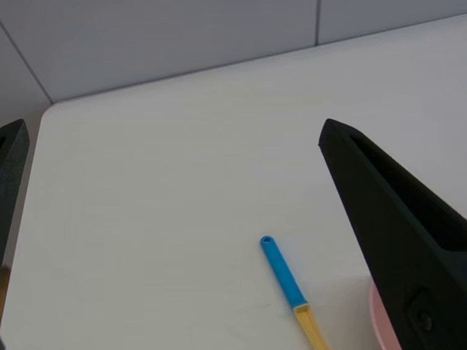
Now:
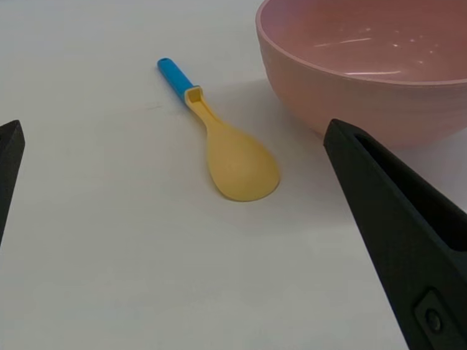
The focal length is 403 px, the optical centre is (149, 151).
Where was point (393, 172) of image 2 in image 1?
on the gripper
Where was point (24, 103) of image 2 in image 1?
[145, 278]
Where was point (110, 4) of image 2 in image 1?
[200, 123]
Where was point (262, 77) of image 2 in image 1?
[362, 273]
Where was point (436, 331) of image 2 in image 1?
on the gripper
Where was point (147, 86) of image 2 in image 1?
[254, 270]
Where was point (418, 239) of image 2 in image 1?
on the gripper
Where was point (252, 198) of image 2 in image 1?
out of view
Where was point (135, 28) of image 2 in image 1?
[231, 172]
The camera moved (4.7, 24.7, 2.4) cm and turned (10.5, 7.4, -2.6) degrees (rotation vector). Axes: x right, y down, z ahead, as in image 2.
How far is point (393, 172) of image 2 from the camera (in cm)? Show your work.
Same point in image 1: it moves with the camera, so can't triangulate
Estimated depth ≈ 9.6 cm
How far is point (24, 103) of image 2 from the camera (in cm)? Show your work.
Same point in image 1: (145, 278)
Lens distortion: small
With the camera's turn undone = (145, 278) rotated by (-10.5, -7.4, 2.6) degrees = (82, 366)
Shift in y = 366 - 103 = 263 px
Pixels from centre = 366 - 151 = 215 px
Depth = (focal length × move down - pixels from centre × move ahead) / shift = (403 × 24.7 - 215 × 2.4) / 263 = (9954.1 - 516) / 263 = 9438.1 / 263 = 35.9 cm
